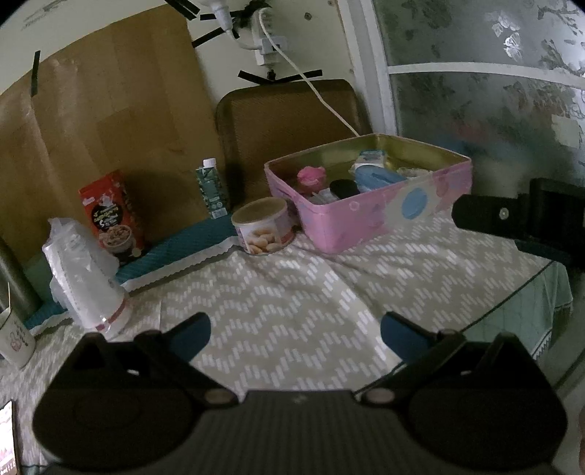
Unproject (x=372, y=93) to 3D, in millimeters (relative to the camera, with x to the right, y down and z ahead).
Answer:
(193, -413, 608)

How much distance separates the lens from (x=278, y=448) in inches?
1.66

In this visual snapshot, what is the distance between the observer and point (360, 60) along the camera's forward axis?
55.7 cm

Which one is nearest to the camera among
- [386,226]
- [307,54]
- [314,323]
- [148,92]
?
[314,323]

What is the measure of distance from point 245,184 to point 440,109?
0.476 meters

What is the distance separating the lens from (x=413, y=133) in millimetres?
589

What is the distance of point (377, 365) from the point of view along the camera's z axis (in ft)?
0.658

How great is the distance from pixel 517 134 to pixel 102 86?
33.35 inches

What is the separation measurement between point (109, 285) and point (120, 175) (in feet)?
0.987

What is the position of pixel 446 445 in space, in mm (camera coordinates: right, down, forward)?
(29, 38, 38)

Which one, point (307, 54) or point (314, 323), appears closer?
point (314, 323)

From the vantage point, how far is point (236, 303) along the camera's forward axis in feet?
0.988

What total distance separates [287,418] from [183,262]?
0.401 meters

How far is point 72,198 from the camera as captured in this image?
462mm

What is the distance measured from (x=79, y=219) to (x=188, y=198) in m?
0.281

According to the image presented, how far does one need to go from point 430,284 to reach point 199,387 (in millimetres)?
255

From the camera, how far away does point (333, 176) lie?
1.880 ft

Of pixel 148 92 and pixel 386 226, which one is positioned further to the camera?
pixel 148 92

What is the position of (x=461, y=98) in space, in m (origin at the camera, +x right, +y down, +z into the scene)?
(0.335, -0.316, 0.422)

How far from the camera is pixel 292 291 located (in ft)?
0.976

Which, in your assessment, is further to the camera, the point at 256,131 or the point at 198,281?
the point at 256,131

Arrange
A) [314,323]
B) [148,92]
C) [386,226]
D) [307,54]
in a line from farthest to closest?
[307,54] → [148,92] → [386,226] → [314,323]

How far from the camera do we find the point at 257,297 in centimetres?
30.1
